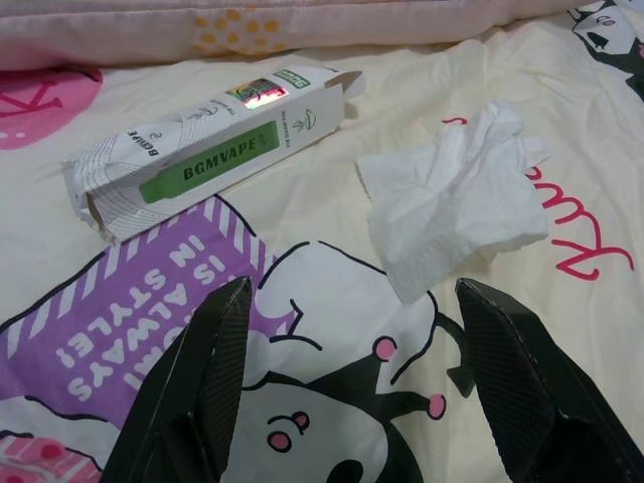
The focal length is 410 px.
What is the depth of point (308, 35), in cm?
25.6
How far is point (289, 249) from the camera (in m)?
0.202
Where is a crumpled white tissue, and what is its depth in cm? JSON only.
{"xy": [453, 196], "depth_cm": 18.5}
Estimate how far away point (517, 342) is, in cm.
8.0
